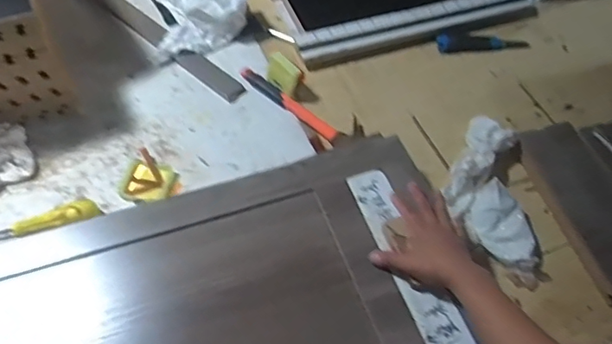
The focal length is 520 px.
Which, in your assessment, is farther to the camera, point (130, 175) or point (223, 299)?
point (130, 175)

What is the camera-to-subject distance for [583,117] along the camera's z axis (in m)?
0.913

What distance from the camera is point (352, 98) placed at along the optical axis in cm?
92.0

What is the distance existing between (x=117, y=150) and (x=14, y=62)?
19.2 cm

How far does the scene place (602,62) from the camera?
3.325 feet

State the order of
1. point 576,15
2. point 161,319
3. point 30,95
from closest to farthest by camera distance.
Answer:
point 161,319
point 30,95
point 576,15

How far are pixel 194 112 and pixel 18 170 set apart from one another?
0.288 metres

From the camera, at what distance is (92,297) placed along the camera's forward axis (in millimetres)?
636

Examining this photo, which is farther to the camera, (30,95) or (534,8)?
(534,8)

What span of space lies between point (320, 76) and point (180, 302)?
0.489 metres

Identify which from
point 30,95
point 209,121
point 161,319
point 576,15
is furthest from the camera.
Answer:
point 576,15

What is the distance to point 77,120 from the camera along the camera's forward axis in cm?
86.0

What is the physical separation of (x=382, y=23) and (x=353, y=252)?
0.494 m

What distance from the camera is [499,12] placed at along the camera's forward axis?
1.016 meters

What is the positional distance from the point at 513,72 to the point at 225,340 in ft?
2.402

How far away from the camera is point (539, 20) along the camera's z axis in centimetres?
103.7

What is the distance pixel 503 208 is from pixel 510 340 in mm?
265

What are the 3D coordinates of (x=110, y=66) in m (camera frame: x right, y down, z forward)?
(-0.356, -0.191, 0.943)

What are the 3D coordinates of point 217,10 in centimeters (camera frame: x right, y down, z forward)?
(-16.2, -29.4, 94.7)

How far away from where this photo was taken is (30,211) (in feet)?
2.500

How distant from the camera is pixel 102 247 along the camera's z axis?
2.200 ft

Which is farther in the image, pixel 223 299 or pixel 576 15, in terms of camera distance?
pixel 576 15

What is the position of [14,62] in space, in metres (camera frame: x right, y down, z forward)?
(-0.418, -0.157, 0.744)
